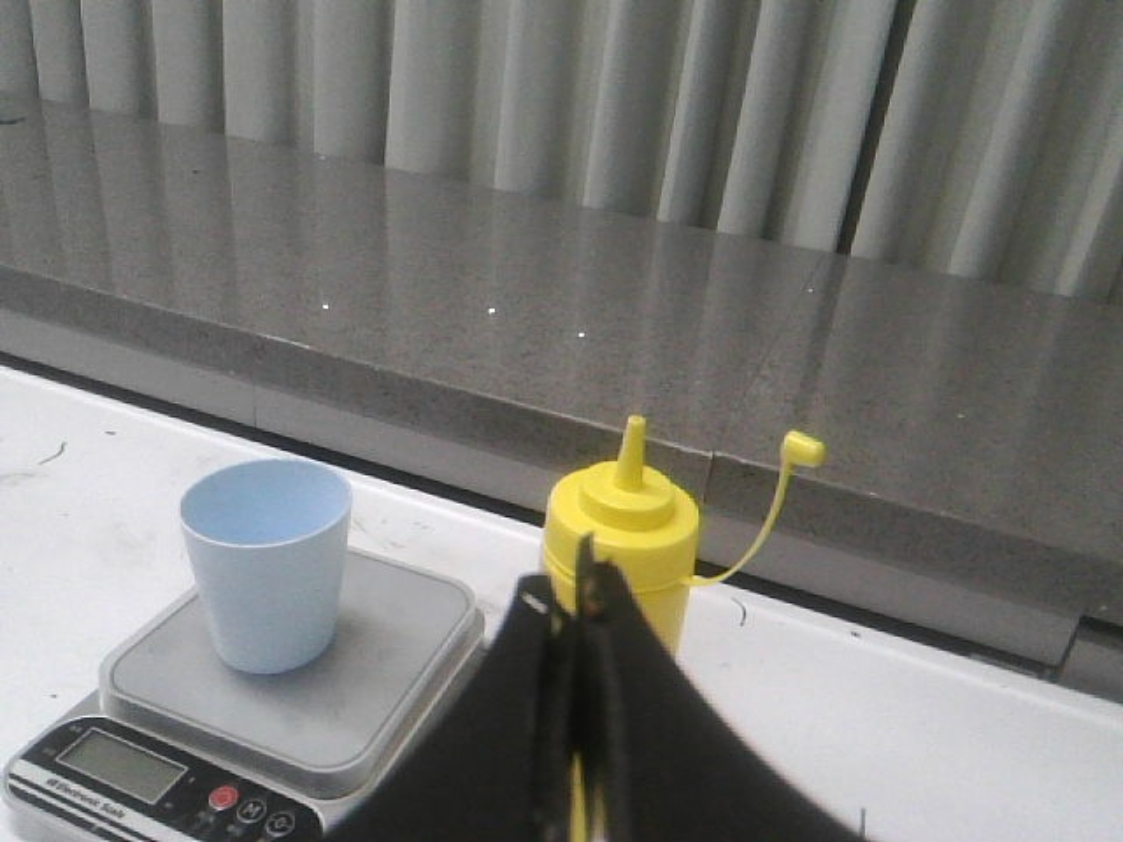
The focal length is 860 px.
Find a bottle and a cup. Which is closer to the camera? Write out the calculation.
Bottle: at (641, 518), depth ≈ 33.1 cm
Cup: at (267, 521), depth ≈ 42.1 cm
Compare the depths: 33.1 < 42.1
Answer: bottle
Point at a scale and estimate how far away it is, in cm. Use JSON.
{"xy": [188, 746], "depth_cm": 39.1}
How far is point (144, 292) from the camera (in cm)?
69.5
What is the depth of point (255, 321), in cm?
66.7
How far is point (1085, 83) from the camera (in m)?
0.965
